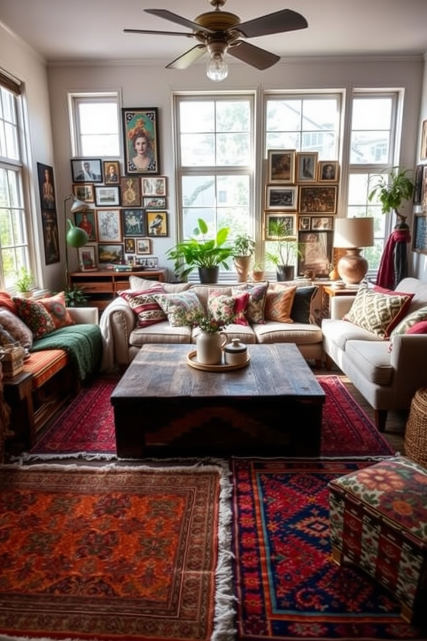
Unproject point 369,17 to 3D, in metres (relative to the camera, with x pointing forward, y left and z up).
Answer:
(3.69, -1.30, 2.53)

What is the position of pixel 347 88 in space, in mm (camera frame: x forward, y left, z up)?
(4730, -1431, 2470)

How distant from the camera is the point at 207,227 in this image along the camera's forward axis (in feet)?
16.6

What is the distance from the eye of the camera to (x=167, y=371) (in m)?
2.83

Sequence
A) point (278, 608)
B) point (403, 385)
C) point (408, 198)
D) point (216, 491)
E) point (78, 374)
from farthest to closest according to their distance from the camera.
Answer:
point (408, 198), point (78, 374), point (403, 385), point (216, 491), point (278, 608)

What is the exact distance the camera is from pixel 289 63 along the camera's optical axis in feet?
15.4

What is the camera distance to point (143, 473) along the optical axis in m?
2.41

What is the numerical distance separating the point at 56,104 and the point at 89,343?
2.84 metres

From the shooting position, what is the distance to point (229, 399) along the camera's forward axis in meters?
2.44

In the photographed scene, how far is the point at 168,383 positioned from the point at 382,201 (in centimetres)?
338

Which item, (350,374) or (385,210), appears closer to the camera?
(350,374)

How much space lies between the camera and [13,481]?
2.36 metres

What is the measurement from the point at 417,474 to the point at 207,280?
10.8ft

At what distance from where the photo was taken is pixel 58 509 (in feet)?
6.97

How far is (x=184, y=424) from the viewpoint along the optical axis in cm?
255

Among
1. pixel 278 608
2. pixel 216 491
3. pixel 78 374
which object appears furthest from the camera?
pixel 78 374

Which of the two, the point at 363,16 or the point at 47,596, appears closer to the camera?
the point at 47,596

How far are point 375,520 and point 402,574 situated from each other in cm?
18

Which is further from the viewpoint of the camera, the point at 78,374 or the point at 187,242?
the point at 187,242

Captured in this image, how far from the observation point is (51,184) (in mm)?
4801

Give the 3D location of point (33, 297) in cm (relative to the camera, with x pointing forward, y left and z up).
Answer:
(421, 171, 21)

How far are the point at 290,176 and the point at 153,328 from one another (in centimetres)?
242

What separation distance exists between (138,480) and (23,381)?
0.93m
